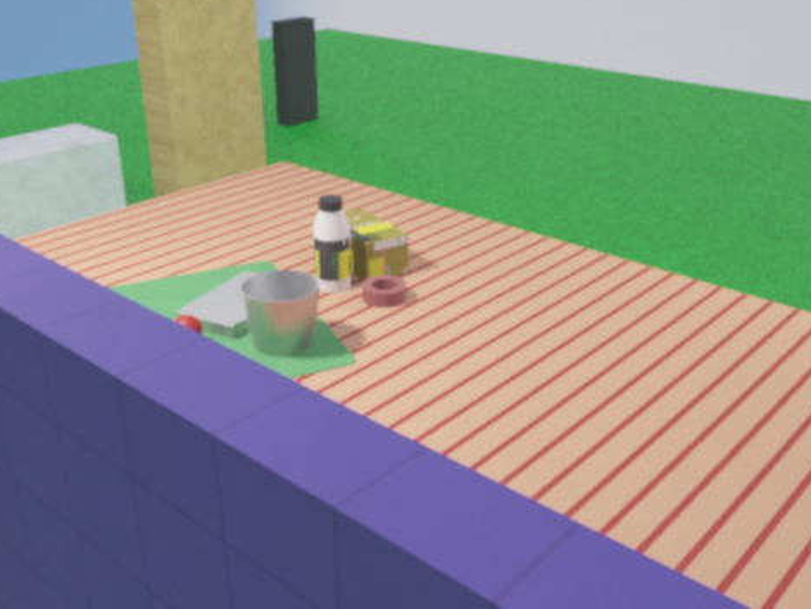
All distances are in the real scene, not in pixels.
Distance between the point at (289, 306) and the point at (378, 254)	230 mm
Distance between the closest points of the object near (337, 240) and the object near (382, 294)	28 mm
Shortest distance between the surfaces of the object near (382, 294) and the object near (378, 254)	22 mm
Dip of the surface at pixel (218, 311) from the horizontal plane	0 deg
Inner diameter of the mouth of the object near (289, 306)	82 mm
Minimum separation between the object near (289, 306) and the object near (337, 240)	99 mm
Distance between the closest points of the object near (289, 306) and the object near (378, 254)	141 mm
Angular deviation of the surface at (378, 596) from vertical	0 deg
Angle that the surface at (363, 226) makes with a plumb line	90 deg
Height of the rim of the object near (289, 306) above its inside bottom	61 mm
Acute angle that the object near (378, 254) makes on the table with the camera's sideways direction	58 deg
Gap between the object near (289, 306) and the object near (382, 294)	97 mm
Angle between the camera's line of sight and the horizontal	26 deg
